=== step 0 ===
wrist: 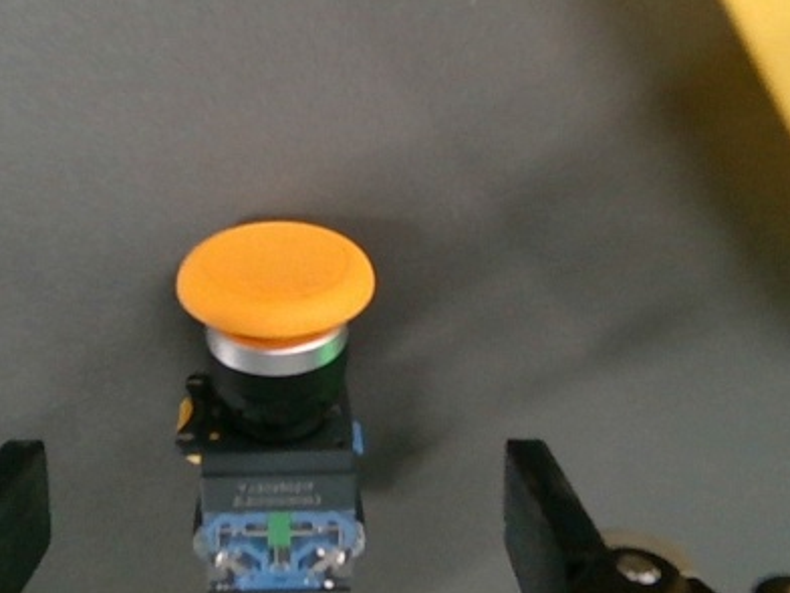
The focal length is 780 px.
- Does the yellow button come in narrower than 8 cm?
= yes
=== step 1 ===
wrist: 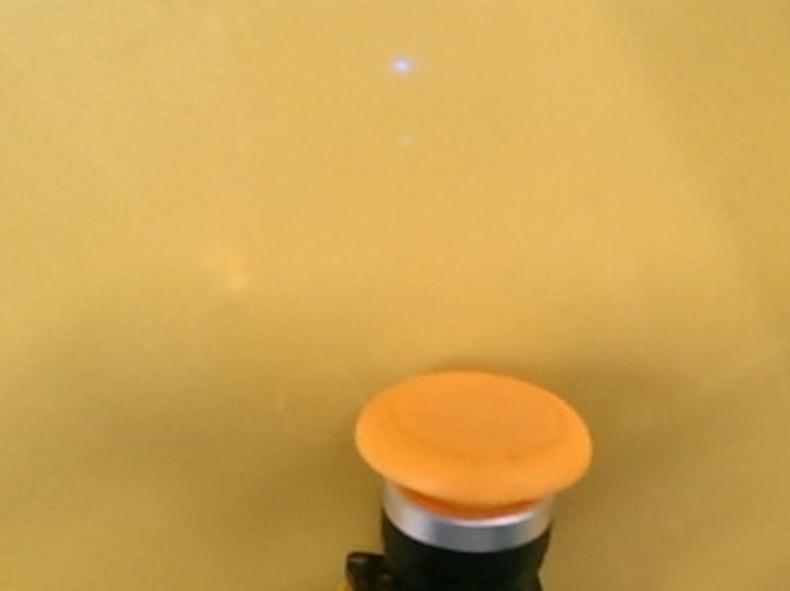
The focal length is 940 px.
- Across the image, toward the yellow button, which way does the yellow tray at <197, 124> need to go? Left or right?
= right
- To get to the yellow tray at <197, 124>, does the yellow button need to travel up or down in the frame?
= up
